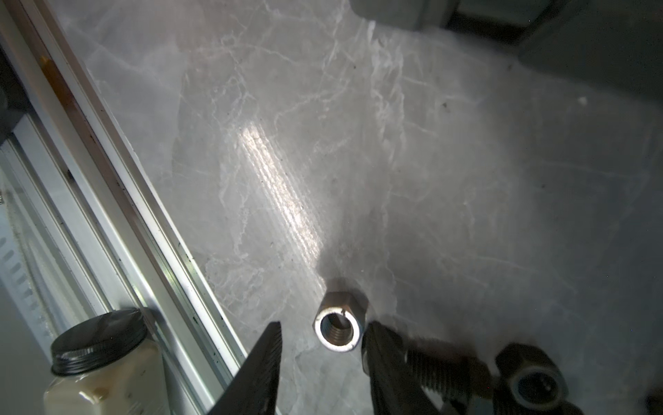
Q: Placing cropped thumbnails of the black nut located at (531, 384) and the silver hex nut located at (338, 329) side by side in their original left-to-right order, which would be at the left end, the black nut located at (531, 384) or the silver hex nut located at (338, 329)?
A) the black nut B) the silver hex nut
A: B)
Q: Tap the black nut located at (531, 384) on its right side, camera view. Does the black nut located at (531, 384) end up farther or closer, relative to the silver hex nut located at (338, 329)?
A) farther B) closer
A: B)
